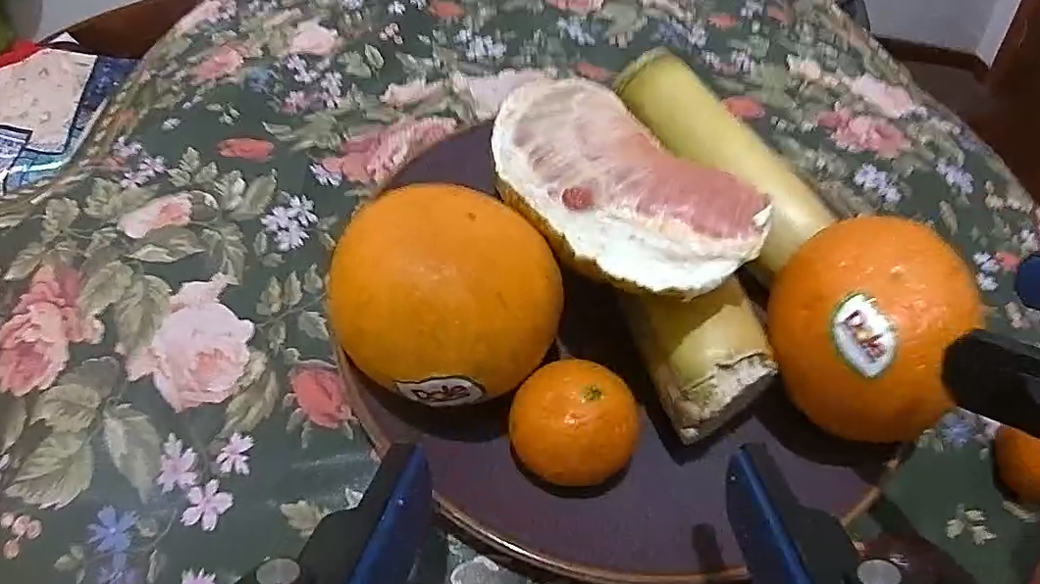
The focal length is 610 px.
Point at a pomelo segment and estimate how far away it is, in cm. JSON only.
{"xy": [637, 217], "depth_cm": 15.9}
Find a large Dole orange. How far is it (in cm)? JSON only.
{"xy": [445, 292], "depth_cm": 13.6}
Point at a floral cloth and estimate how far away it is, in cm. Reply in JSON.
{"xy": [114, 398], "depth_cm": 14.0}
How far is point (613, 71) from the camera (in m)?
0.32
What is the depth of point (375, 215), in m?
0.15
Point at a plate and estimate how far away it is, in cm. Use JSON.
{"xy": [653, 530], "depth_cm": 14.9}
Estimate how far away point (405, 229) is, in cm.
14.2
